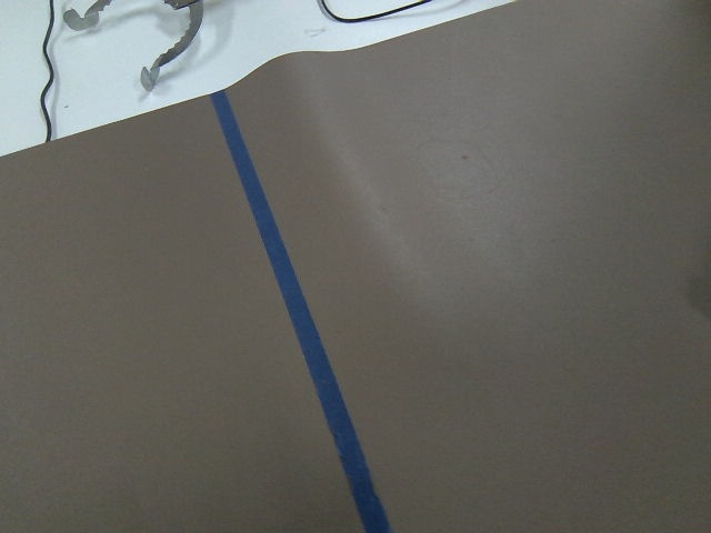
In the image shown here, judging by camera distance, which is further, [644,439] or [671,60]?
[671,60]

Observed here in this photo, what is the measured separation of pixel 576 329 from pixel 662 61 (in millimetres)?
257

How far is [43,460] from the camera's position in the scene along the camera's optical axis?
9.01 inches

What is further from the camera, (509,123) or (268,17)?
(268,17)

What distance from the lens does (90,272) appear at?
27.6 centimetres

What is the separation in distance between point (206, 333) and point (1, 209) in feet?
0.475

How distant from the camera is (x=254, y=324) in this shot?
0.878ft

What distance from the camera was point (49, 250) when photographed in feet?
0.924

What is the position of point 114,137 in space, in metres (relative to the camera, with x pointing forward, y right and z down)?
(0.324, -0.151, -0.083)

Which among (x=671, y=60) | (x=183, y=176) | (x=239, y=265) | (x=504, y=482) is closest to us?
(x=504, y=482)

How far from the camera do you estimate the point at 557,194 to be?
32.5 cm

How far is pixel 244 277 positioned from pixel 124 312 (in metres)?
0.063

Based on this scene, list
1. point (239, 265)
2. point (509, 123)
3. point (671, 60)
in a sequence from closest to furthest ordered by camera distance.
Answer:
point (239, 265) < point (509, 123) < point (671, 60)

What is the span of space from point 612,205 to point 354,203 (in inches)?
6.36

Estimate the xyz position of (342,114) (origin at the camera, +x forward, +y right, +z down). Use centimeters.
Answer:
(34.7, -0.9, -10.4)

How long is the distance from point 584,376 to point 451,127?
0.181m

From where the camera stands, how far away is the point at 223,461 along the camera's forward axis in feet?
0.768

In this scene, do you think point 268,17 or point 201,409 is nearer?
point 201,409

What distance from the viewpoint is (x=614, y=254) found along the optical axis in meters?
0.304

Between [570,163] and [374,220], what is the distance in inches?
5.50

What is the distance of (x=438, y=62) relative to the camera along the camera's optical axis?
0.381m

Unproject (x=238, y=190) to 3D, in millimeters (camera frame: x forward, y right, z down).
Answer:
(310, -71, -47)

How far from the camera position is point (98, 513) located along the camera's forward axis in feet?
0.722
